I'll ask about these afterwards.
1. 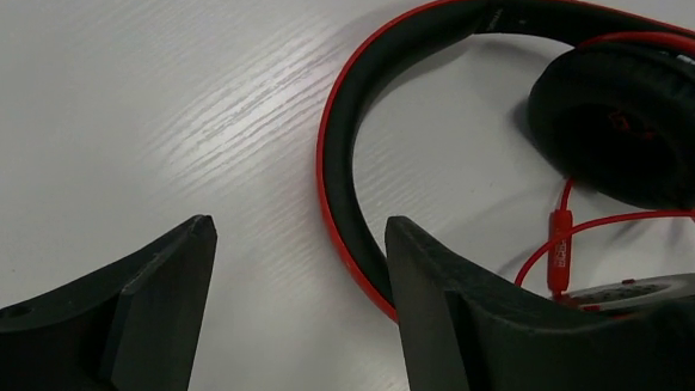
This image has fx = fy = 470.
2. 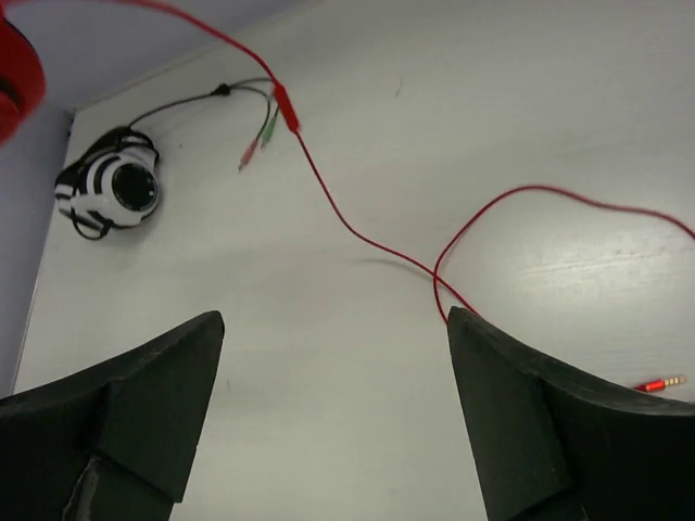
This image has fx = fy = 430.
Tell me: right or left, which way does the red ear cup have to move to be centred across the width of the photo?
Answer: right
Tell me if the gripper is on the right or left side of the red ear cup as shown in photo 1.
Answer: left
